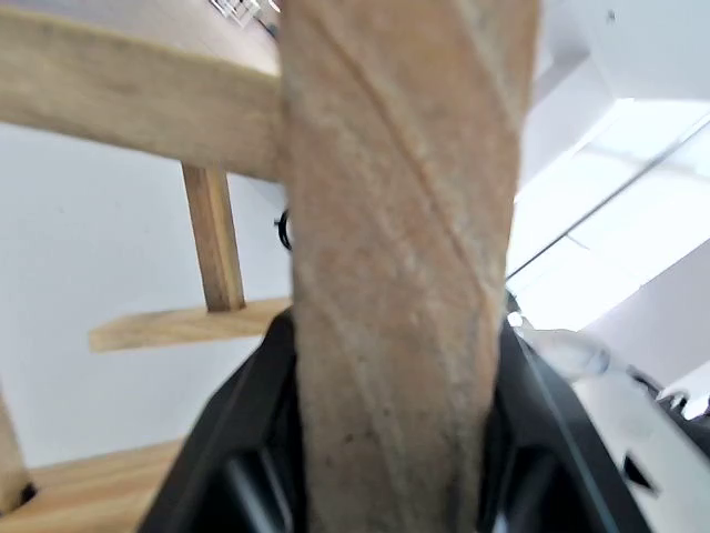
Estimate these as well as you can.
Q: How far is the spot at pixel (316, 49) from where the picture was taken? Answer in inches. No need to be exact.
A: 2 in
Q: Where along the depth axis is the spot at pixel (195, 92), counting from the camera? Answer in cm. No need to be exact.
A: 7 cm
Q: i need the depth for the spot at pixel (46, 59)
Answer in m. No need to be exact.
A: 0.06 m
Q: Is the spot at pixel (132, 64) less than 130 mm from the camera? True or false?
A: True
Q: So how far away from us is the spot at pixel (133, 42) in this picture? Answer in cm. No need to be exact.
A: 6 cm
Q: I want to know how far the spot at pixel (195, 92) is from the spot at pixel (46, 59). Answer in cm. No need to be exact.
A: 3 cm
